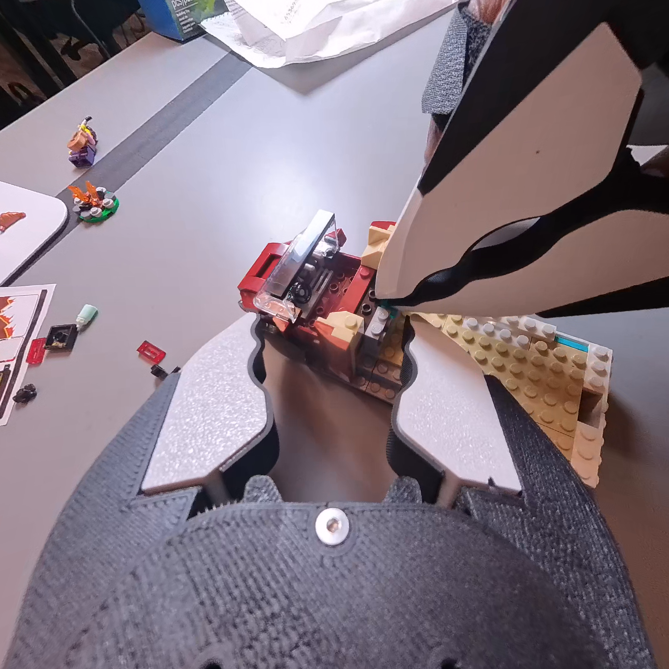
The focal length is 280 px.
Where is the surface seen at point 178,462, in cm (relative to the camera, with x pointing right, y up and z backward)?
(-3.5, -2.9, -6.4)

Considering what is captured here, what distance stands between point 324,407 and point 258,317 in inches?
2.47

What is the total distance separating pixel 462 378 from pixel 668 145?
81 mm

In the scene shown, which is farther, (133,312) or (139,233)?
(139,233)

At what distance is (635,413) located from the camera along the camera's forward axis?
0.138m

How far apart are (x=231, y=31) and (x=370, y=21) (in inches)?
6.76

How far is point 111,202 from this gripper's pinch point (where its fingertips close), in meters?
0.219

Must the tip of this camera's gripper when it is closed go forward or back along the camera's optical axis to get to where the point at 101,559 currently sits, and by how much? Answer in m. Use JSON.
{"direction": "back", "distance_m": 0.095}

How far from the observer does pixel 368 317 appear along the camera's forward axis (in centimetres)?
12.9

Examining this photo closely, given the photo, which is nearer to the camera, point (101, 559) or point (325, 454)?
point (101, 559)

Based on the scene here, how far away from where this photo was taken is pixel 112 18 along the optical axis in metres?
1.323

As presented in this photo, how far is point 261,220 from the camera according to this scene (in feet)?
0.701

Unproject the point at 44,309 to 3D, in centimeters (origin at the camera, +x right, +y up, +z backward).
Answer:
(-20.0, 1.7, -19.3)

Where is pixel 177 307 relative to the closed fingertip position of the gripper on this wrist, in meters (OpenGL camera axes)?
(-0.104, 0.009, -0.042)

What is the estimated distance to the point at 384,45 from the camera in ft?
1.009

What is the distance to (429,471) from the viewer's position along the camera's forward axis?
0.066 m

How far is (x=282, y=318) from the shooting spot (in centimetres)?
12.5

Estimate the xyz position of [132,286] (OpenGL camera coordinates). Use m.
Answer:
(-0.141, 0.034, -0.197)

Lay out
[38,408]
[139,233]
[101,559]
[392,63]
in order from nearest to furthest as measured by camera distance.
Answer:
[101,559], [38,408], [139,233], [392,63]

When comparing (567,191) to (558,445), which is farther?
(558,445)

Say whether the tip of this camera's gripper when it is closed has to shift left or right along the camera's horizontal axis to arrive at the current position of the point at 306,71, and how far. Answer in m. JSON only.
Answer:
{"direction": "left", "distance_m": 0.030}

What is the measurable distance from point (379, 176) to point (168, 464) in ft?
0.770

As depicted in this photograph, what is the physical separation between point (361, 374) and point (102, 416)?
14.8cm

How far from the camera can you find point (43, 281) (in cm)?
20.5

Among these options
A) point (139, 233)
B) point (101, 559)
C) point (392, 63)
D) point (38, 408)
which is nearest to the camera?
point (101, 559)

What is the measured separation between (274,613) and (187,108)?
0.392 m

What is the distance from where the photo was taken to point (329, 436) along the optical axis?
0.145 m
